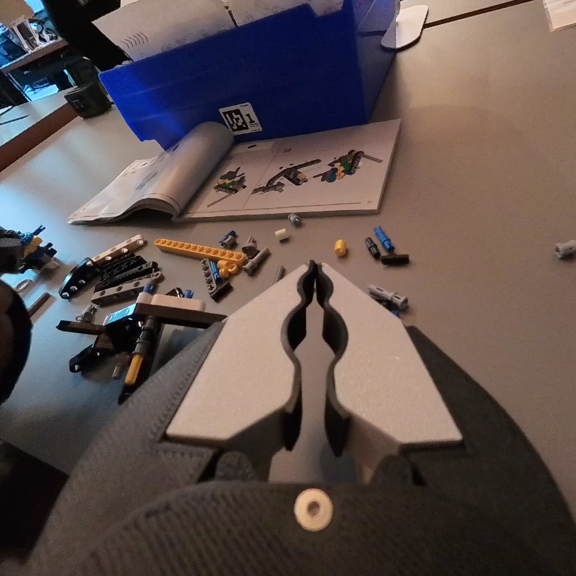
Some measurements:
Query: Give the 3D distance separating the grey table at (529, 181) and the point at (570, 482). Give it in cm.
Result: The real-world distance between the grey table at (529, 181) and the point at (570, 482) is approximately 17.0 centimeters.
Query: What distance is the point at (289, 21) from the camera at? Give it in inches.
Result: Relative to the camera, the point at (289, 21) sits at a depth of 9.7 inches.
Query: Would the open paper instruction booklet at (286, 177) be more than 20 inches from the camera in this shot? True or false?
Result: false
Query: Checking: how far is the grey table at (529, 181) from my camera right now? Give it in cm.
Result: The grey table at (529, 181) has a depth from the camera of 18.5 centimeters.
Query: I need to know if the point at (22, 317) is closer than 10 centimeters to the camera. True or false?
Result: false
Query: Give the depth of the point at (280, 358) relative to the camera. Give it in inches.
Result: Measured from the camera, the point at (280, 358) is 3.3 inches away.
